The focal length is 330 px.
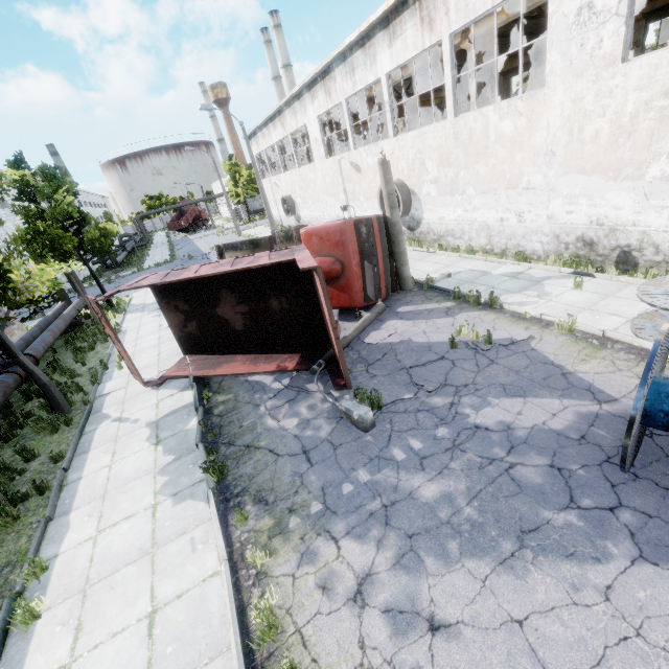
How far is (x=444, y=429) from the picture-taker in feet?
20.7

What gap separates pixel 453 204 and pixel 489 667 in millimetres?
15295

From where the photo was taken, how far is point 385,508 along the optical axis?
516 cm

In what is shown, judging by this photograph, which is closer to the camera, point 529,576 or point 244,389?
point 529,576

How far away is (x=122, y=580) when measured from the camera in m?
5.11

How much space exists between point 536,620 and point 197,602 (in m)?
4.22

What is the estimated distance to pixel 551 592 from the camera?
12.5 ft

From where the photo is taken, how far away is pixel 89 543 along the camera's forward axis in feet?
19.3

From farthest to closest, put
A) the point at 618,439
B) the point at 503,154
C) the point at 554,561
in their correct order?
the point at 503,154 → the point at 618,439 → the point at 554,561

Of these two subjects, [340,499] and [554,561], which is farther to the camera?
[340,499]

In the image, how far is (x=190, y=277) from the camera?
8602 millimetres

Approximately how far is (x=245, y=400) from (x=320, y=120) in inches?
844

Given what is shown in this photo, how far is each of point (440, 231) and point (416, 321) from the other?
7.98 metres

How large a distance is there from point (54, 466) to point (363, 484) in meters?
7.68

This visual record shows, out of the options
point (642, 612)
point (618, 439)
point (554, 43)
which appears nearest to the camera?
point (642, 612)

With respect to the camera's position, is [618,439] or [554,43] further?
[554,43]

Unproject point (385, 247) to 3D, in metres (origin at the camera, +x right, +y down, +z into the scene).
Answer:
(1.77, -3.06, 11.71)

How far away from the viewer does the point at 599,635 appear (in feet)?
11.2

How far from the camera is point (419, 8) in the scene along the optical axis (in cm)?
1275

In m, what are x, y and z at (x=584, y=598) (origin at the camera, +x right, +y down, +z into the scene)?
(2.76, 2.91, 3.69)

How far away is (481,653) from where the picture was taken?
3.49 m

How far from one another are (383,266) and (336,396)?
223 inches

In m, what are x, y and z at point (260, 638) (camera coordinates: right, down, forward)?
(-0.89, 3.68, 4.05)
